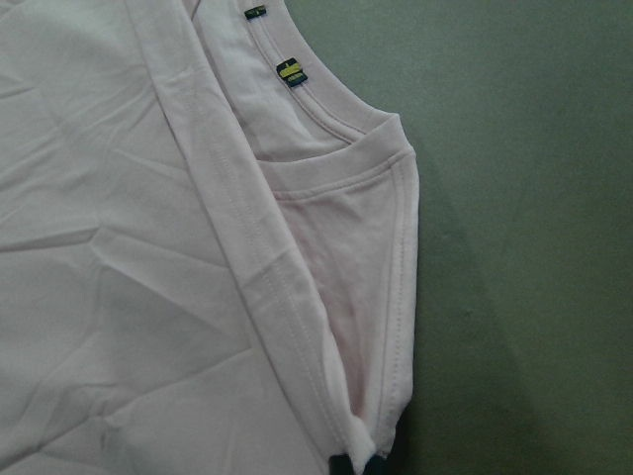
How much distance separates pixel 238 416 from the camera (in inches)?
7.90

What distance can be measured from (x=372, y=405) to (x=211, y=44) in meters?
0.218

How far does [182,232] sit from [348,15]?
152 millimetres

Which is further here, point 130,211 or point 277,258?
point 130,211

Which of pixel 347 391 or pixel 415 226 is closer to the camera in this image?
pixel 347 391

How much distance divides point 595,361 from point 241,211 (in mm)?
166

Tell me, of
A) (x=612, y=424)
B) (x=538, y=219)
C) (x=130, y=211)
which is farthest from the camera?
(x=130, y=211)

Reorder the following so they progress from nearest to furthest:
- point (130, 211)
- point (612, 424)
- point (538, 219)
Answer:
point (612, 424) → point (538, 219) → point (130, 211)

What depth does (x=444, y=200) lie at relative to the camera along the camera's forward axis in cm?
21.5

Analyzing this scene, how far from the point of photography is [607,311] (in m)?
0.189

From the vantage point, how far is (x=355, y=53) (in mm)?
249

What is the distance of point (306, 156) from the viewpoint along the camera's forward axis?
23.3cm

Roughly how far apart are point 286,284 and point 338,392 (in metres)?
0.053

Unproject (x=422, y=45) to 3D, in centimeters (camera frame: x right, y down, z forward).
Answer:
(5.6, -10.1, 24.3)

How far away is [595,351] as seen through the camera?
185mm

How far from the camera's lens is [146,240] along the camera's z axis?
9.28 inches

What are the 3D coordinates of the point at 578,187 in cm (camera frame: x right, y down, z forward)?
(11.7, -2.2, 20.6)

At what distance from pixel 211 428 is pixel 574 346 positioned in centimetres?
15.8

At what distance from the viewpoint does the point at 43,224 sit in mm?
250

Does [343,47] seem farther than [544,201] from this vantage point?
Yes

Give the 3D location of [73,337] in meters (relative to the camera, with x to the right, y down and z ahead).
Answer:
(-0.121, 0.050, 0.226)

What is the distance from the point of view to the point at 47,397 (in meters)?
0.218

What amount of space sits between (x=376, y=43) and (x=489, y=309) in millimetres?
152
